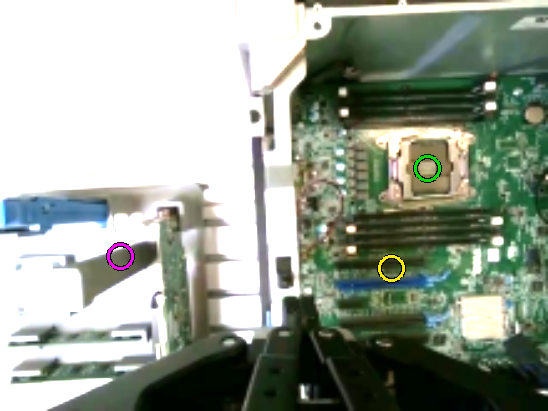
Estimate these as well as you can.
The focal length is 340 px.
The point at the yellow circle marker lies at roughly 34.9 cm from the camera.
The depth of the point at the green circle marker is 34.6 cm.
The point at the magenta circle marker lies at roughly 29.7 cm from the camera.
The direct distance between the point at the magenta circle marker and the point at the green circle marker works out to 31.0 cm.
